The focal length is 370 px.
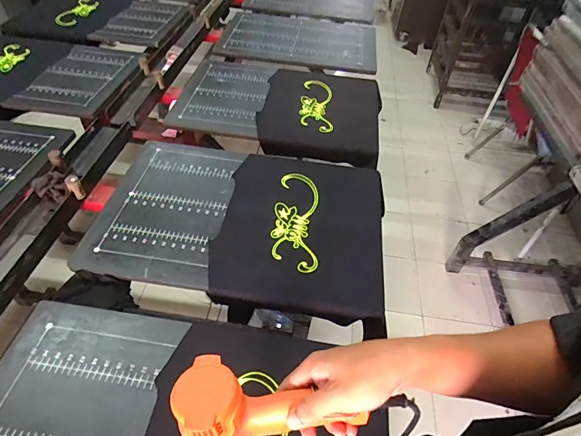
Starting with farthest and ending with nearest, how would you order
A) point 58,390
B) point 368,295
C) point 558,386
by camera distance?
point 368,295
point 58,390
point 558,386

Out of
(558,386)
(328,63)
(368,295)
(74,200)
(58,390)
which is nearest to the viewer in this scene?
(558,386)

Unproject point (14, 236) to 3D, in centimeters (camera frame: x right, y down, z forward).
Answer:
(-55.3, 3.7, 74.4)

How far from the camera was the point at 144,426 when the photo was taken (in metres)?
0.533

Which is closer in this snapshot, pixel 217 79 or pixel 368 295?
pixel 368 295

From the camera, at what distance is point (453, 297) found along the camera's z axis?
2.024 meters

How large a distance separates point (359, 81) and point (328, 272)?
0.817 m

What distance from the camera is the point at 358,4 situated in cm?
183.7

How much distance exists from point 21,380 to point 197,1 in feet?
5.989

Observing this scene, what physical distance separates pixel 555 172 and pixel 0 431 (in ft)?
8.162

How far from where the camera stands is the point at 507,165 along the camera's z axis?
2.516m

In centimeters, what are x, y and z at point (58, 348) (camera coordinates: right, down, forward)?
(-37.5, 21.1, 59.9)

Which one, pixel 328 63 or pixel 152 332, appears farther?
pixel 328 63

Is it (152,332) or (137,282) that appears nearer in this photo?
(152,332)

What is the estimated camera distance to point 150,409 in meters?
0.548

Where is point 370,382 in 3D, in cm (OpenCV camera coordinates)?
(7.1, 14.7, 33.0)

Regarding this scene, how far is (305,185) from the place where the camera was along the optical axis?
897 millimetres

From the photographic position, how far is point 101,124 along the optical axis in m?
0.997

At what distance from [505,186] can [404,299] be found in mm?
873

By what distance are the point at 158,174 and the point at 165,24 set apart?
3.369ft

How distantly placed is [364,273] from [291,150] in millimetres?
521

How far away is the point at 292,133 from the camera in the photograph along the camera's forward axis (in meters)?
1.106

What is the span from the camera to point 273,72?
4.296 ft
